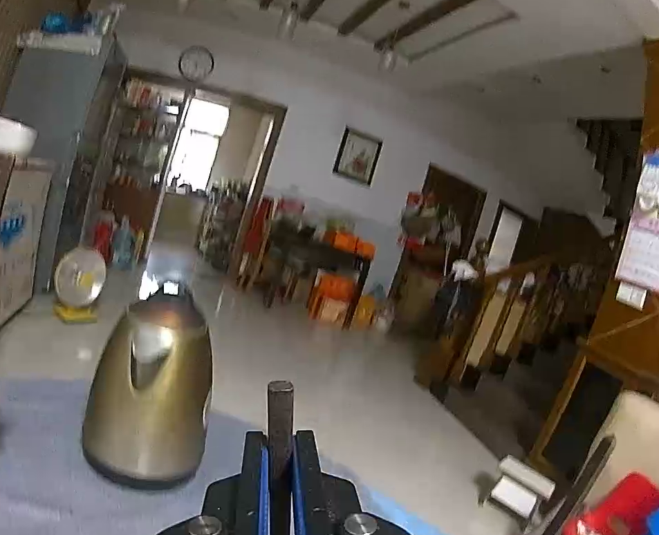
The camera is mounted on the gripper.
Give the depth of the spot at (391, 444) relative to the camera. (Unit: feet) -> 6.7
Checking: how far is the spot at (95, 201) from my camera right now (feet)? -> 11.1
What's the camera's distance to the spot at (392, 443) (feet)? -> 6.8
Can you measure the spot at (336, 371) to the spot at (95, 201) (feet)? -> 8.4
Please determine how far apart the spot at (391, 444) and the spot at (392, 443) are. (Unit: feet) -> 0.1
